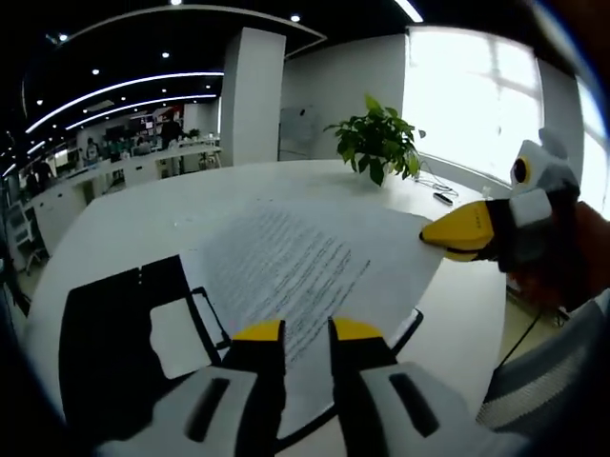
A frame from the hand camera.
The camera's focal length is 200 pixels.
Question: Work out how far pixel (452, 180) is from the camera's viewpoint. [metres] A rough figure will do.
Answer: 1.73 metres

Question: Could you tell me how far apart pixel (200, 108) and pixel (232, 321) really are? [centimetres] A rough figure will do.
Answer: 729 centimetres

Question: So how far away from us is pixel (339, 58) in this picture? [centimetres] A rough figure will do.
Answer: 228 centimetres

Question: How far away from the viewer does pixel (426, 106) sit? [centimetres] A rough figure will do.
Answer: 169 centimetres

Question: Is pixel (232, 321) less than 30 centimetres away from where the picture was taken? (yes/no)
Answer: yes

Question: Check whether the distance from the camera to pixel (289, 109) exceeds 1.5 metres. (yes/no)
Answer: yes

